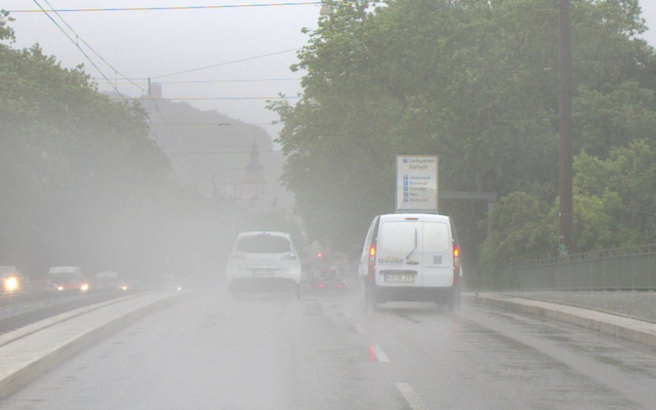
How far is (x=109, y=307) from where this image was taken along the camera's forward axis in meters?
29.0

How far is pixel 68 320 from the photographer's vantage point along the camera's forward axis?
26.6m

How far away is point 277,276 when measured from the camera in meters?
48.0

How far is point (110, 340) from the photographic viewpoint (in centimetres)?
2365

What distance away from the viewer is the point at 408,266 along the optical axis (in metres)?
36.3

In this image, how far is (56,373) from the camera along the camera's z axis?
60.9 feet
